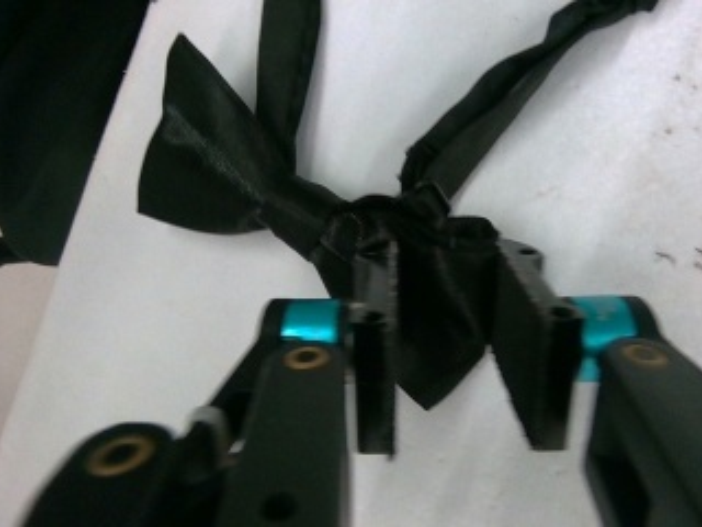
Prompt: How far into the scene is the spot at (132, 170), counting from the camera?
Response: ~14.6cm.

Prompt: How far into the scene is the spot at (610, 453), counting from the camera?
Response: ~6.2cm.

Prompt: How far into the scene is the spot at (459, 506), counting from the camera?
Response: ~11.5cm.

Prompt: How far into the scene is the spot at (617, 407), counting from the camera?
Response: ~6.0cm.

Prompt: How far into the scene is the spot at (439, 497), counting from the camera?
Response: ~11.7cm.

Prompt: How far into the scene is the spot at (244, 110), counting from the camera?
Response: ~11.3cm.

